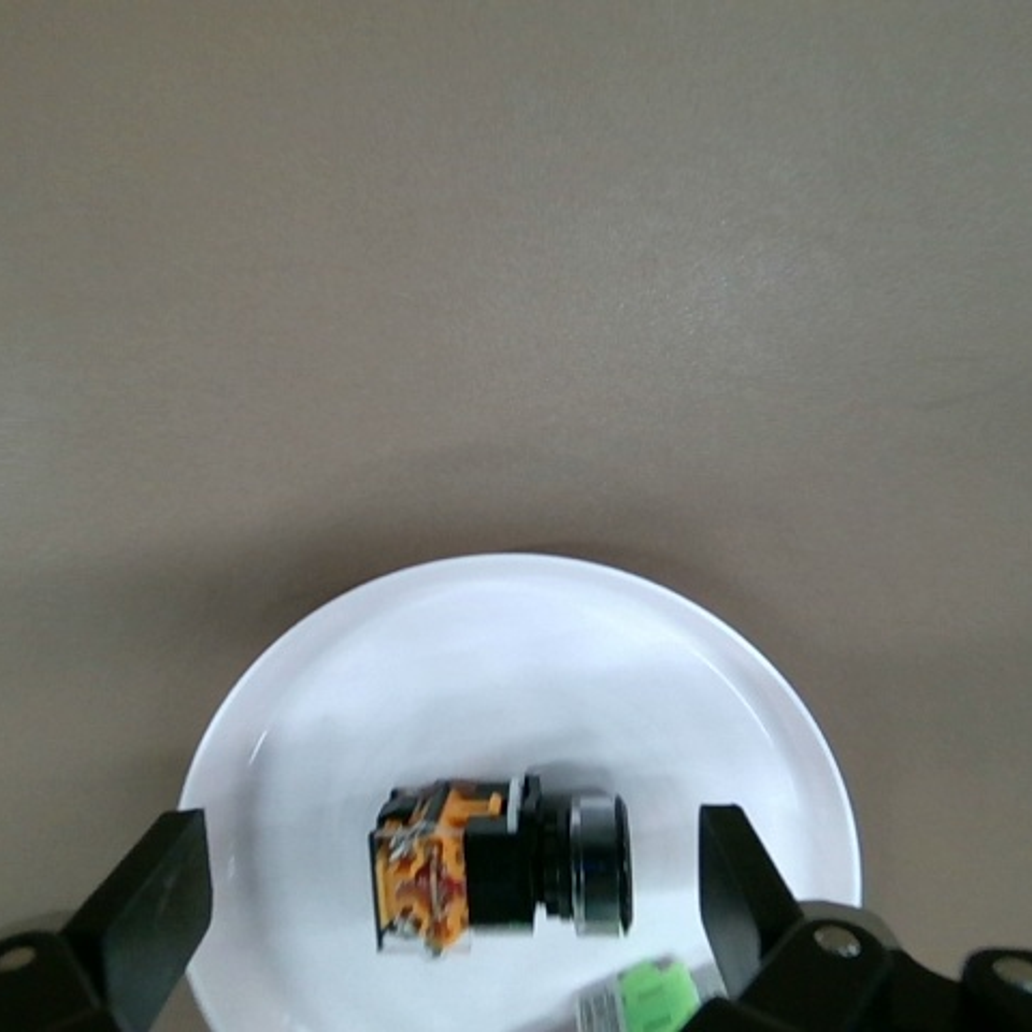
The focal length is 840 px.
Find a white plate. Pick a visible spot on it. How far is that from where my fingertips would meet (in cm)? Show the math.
Where the fingertips would meet: pixel (452, 822), depth ≈ 16.4 cm
White plate: pixel (482, 665), depth ≈ 23.0 cm
Ahead = object depth − fingertip depth = 23.0 − 16.4 = 6.6 cm
Right of the fingertips ≈ 0.4 cm
Down from the fingertips ≈ -1.9 cm
Total distance = √(ahead² + right² + down²) = √(6.6² + 0.4² + (-1.9)²) = 6.9 cm
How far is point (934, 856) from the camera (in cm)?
23.7
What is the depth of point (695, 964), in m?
0.236
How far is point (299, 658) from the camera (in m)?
0.224
